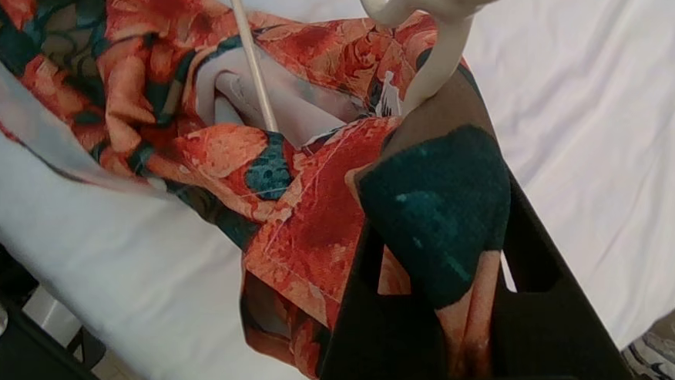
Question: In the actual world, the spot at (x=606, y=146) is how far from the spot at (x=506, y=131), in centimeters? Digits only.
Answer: 11.8

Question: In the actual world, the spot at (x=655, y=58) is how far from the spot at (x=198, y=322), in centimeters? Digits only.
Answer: 54.3

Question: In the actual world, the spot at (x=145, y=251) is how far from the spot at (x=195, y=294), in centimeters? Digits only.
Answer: 5.9

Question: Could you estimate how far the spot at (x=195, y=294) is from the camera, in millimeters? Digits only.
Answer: 481

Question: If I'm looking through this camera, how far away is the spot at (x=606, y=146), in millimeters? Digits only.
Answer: 500

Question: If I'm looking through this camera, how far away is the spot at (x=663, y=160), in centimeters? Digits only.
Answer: 50.9

